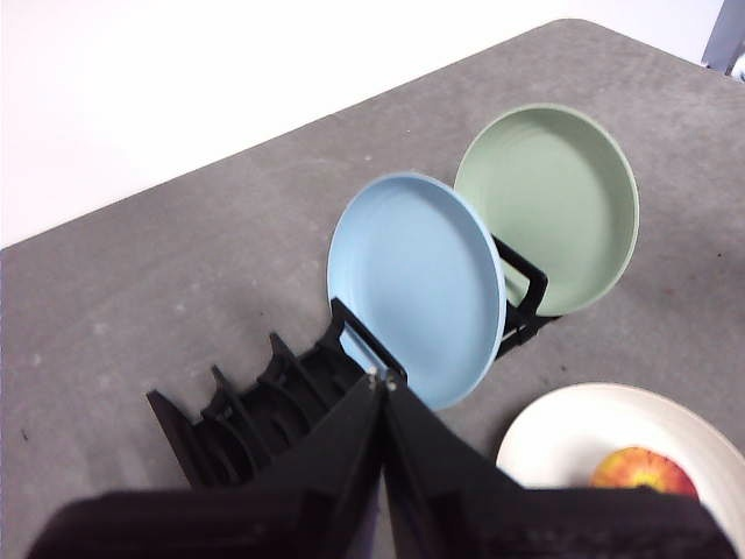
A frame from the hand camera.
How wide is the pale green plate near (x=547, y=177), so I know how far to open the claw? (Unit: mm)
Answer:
Approx. 147 millimeters.
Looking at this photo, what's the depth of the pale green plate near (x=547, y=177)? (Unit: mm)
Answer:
Approx. 514 millimeters.
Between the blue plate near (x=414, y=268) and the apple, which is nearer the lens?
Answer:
The apple.
